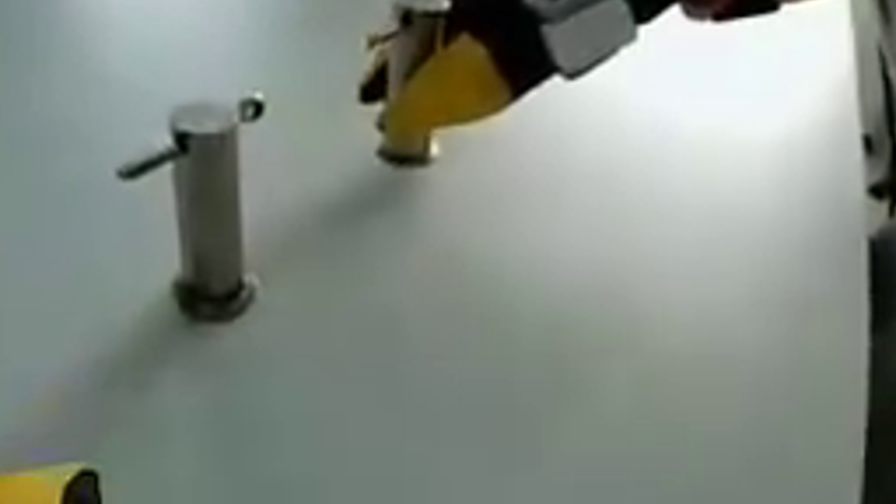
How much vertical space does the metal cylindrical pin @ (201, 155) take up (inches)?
It's 2.6 inches tall.

